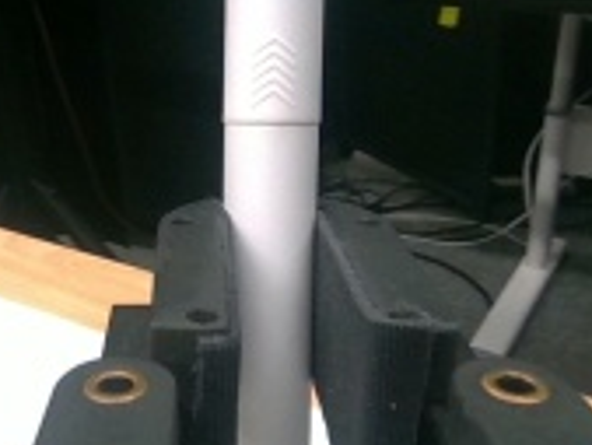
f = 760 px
Between the spot at pixel <411, 159> and the white pen located at <267, 233>, the more distant from the lens is the spot at pixel <411, 159>.
The distance between the lens and the spot at pixel <352, 250> is 3.6 inches.
The spot at pixel <64, 348> lies at roughly 18.0 inches from the camera.
The spot at pixel <331, 254> and the spot at pixel <569, 180> differ in depth, and the closer of them is the spot at pixel <331, 254>.
In the real scene, the white pen located at <267, 233> and the spot at pixel <411, 159> are separated by 81.4 inches, point to point.
Depth comparison of the spot at pixel <492, 197> and the spot at pixel <145, 78>: the farther is the spot at pixel <492, 197>.
The spot at pixel <331, 254> and the spot at pixel <64, 348> are 15.7 inches apart.
